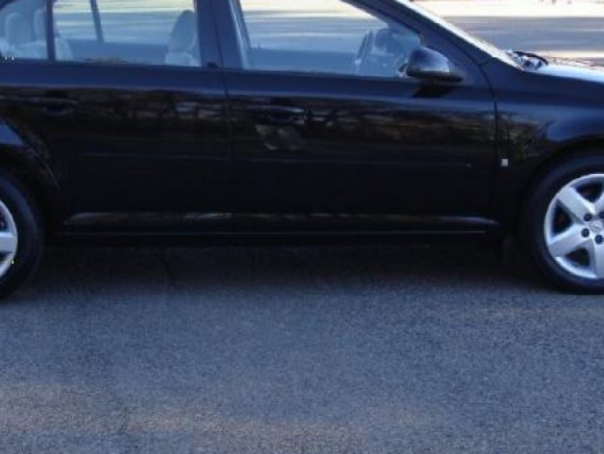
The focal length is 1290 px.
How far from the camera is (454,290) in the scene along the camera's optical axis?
6.63 metres

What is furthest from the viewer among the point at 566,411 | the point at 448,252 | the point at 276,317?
the point at 448,252

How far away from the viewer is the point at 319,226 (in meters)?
6.39

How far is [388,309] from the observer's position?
628cm

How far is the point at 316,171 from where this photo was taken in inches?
248

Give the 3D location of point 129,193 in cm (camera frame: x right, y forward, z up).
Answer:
(-85, 629, 16)

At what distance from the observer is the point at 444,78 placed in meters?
6.23

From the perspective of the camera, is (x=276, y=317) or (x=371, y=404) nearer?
(x=371, y=404)

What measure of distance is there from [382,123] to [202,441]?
2231 mm

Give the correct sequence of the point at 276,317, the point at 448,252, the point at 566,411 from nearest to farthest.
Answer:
the point at 566,411
the point at 276,317
the point at 448,252

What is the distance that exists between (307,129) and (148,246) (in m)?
1.00

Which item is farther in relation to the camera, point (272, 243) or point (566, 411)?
point (272, 243)

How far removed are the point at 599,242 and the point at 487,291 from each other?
2.01ft

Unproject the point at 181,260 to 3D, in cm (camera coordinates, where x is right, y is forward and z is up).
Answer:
(-69, 733, -19)

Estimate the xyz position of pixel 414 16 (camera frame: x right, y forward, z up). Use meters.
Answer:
(0.56, 6.40, 1.04)

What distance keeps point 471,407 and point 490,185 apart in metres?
1.71

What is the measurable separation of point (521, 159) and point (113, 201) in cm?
202

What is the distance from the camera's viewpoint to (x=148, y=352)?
221 inches

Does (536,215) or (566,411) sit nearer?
(566,411)

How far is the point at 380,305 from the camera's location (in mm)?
6352

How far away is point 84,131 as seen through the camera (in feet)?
20.4

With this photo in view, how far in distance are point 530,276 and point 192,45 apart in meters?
2.18

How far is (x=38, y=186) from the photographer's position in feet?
20.6
